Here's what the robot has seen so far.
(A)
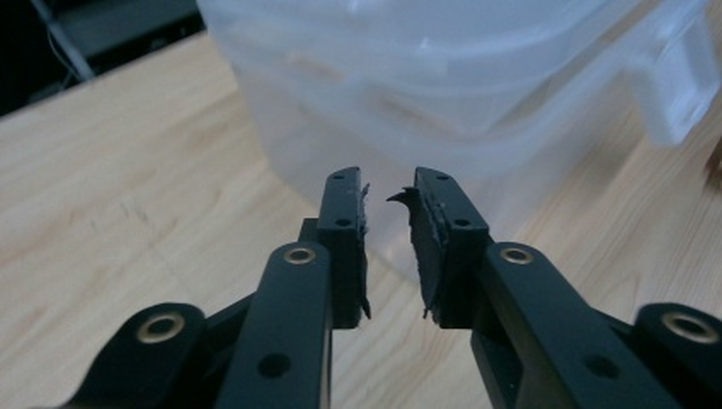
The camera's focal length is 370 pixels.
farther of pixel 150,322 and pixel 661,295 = Pixel 661,295.
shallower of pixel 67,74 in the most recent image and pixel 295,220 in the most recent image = Pixel 295,220 in the most recent image.
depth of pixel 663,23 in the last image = 16.9cm.
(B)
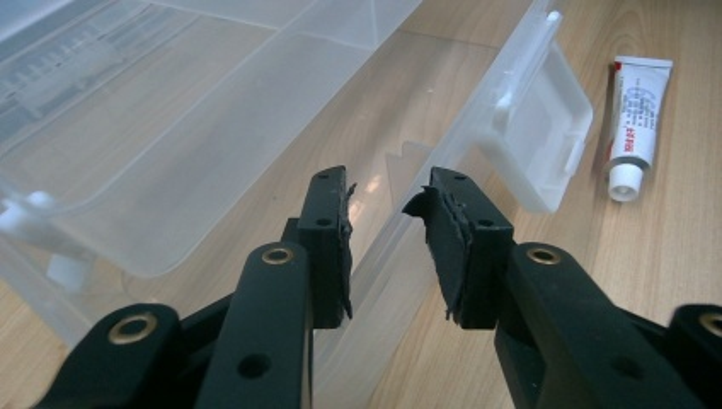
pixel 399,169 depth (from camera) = 24.6cm.
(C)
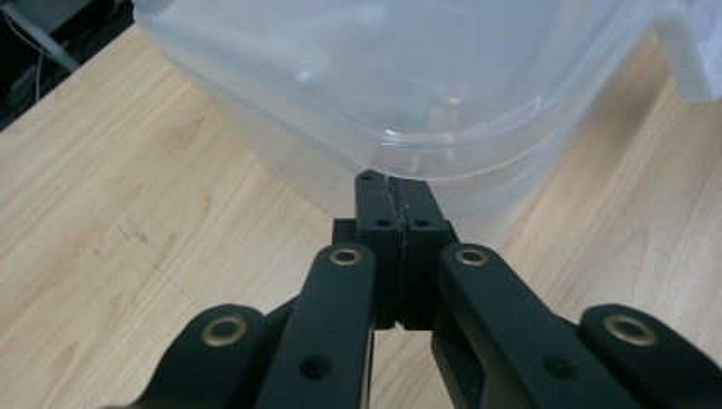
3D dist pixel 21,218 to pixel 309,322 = 33.3cm.
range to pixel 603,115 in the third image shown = 22.0cm.
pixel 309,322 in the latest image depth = 6.0cm.
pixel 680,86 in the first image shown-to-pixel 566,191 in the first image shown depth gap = 4.9cm.
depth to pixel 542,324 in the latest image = 5.8cm.
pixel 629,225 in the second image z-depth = 19.9cm.
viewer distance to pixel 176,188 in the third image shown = 26.2cm.
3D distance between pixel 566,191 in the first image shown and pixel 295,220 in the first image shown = 17.3cm.
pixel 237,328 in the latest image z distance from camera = 6.1cm.
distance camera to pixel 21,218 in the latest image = 27.9cm.
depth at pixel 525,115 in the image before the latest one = 15.4cm.
